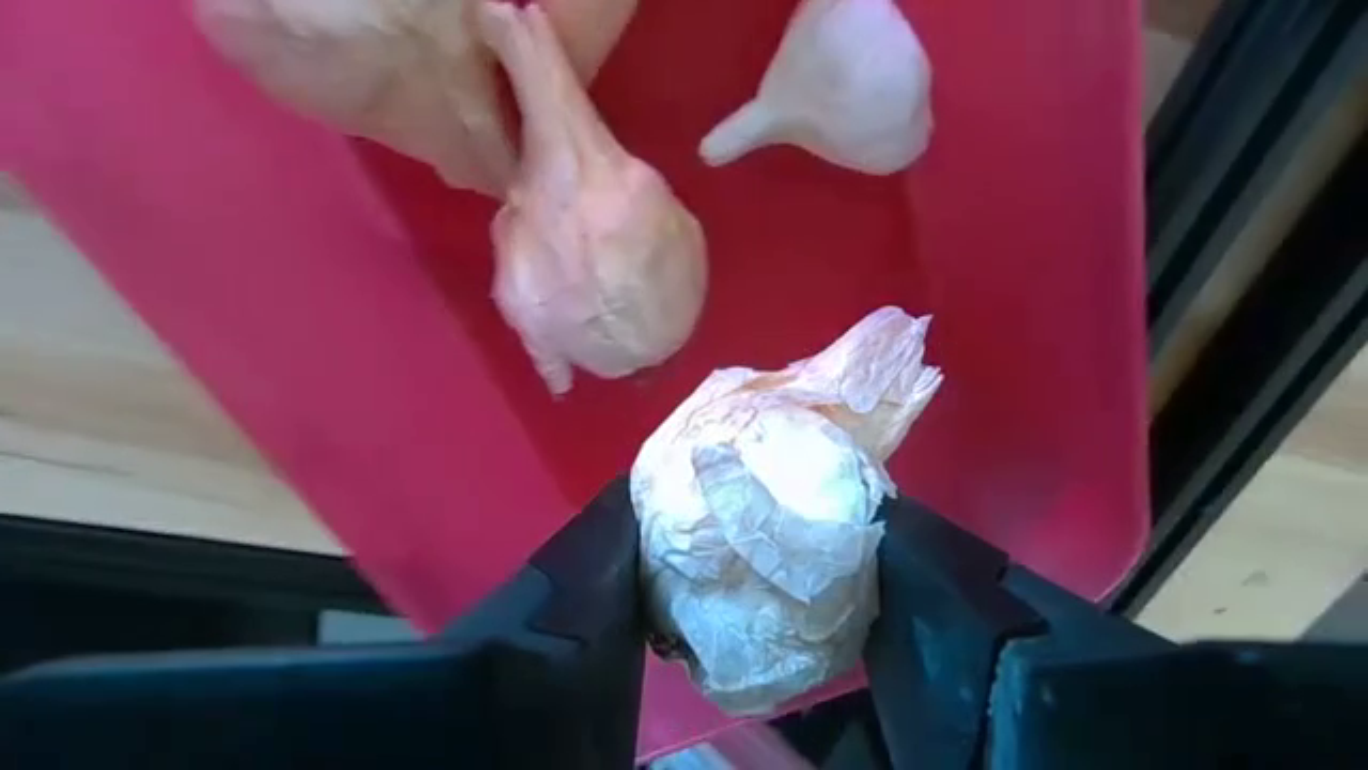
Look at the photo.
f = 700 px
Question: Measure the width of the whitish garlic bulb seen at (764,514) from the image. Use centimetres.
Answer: 3.4 centimetres

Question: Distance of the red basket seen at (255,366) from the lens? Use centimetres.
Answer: 9.6 centimetres

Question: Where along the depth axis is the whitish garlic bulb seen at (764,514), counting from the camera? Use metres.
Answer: 0.088 metres

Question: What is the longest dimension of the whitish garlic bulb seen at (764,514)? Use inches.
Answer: 2.0 inches

